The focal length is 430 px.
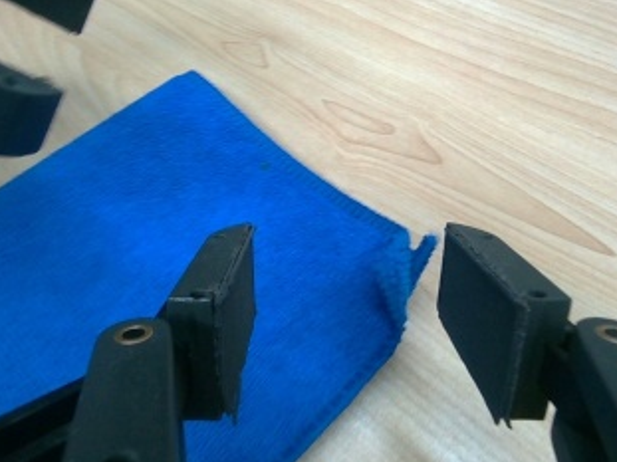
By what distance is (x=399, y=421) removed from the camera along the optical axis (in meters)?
0.131

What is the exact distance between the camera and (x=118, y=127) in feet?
0.599

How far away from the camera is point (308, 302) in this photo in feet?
0.477

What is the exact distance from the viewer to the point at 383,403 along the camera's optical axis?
0.437 feet

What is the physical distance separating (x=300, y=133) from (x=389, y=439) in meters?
0.126

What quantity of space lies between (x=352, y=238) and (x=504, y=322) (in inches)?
3.40

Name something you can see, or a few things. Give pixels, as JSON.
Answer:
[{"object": "cloth", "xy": [191, 238]}]

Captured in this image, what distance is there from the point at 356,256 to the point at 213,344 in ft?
0.296

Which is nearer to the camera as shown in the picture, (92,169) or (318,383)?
(318,383)

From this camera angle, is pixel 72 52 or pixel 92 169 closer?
pixel 92 169

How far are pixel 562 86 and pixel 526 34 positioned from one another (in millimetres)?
40

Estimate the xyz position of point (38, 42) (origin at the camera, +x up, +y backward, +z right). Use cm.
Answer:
(10.2, -23.2, -14.6)

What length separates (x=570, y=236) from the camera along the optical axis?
0.528 ft

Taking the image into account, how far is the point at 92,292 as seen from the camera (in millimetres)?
151

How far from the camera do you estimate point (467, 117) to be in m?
0.194

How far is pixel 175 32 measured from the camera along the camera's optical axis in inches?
9.17

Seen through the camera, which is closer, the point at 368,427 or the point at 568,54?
the point at 368,427

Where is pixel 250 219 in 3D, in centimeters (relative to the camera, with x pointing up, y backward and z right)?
(0.4, -16.3, -2.2)
